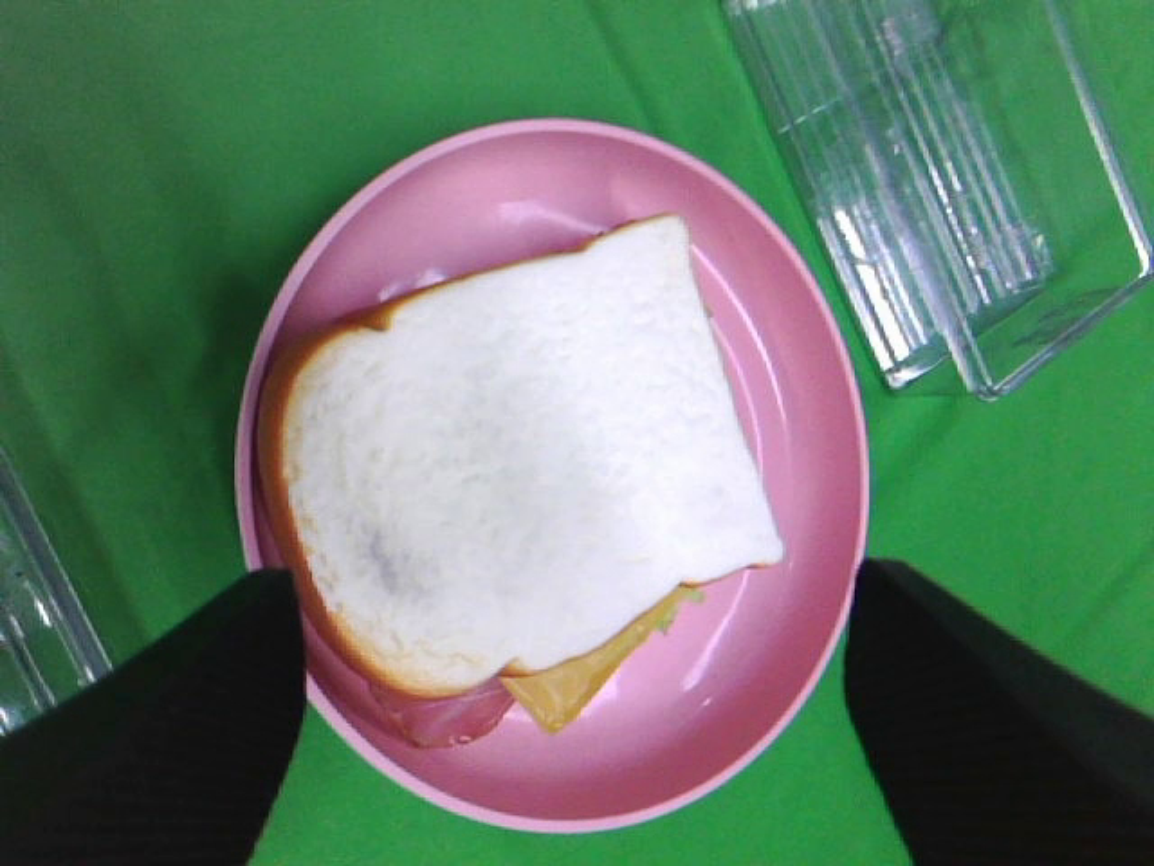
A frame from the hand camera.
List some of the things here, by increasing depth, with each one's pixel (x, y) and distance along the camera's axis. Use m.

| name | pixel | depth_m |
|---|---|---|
| clear plastic container | [51, 650] | 0.220 |
| sandwich | [484, 491] | 0.223 |
| pink plate | [705, 697] | 0.294 |
| clear plastic container | [961, 170] | 0.400 |

